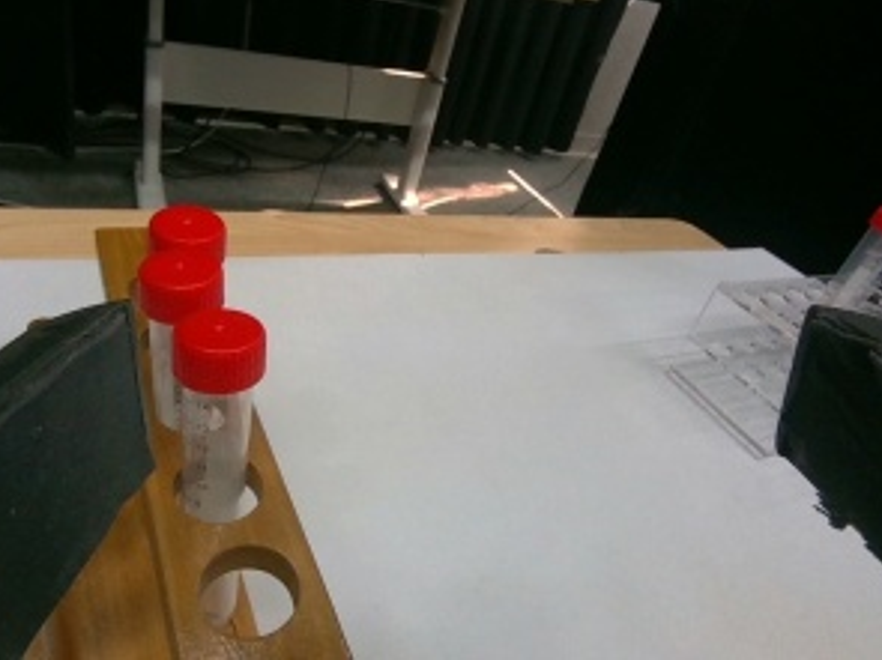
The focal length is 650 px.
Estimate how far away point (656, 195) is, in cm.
154.5
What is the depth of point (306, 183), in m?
1.980
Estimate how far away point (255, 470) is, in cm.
17.4
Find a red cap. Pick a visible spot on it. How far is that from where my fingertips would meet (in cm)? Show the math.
Where the fingertips would meet: at (456, 345), depth ≈ 11.4 cm
Red cap: at (216, 338), depth ≈ 14.3 cm
Ahead = object depth − fingertip depth = 14.3 − 11.4 = 2.9 cm
Right of the fingertips ≈ -5.0 cm
Down from the fingertips ≈ 0.0 cm
Distance = √(ahead² + right² + down²) = √(2.9² + (-5.0)² + 0.0²) = 5.8 cm
